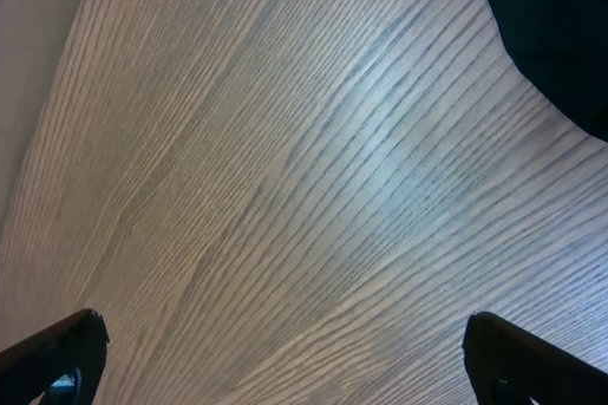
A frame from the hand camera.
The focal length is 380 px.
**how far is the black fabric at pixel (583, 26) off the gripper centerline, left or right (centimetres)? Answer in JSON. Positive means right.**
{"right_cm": 17.0}

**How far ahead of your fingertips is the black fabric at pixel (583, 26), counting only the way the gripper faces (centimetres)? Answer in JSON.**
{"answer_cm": 16.5}

